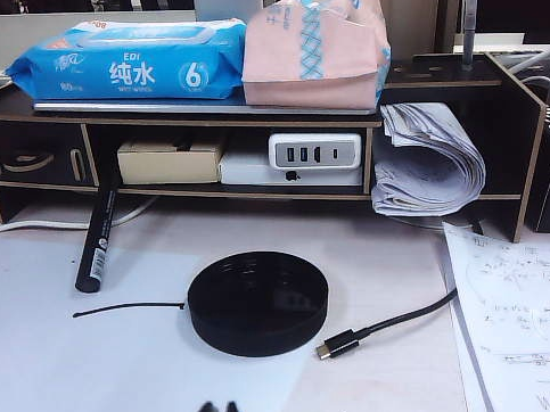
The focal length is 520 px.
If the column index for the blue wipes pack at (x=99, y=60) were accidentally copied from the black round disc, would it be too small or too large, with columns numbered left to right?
too large
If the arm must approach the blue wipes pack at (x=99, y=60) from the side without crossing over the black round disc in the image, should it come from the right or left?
left
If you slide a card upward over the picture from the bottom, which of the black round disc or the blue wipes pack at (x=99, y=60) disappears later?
the blue wipes pack
